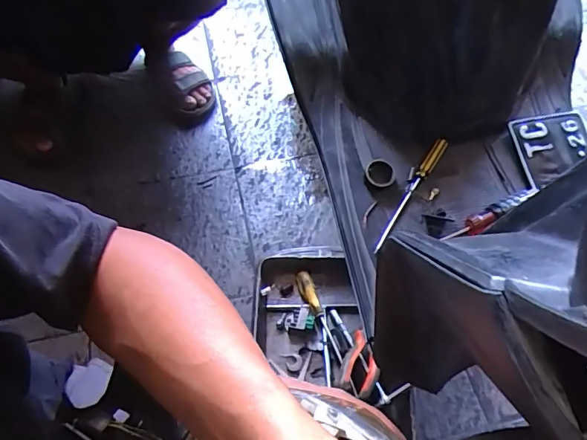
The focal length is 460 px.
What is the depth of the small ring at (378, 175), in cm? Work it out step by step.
Opposite edges: (364, 173), (394, 173)
Actual span parallel to the image plane ~ 3.8 cm
Apparent span = 394 - 364 = 30 px
Distance from the camera = focal length * actual span / apparent span = 460 * 3.8 / 30 = 58.3 cm
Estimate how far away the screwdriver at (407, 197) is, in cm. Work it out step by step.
Opposite edges: (447, 140), (374, 251)
Actual span parallel to the image plane ~ 17.1 cm
Apparent span = sqrt((447 - 374)**2 + (251 - 140)**2) = 133 px
Distance from the camera = focal length * actual span / apparent span = 460 * 17.1 / 133 = 59.1 cm
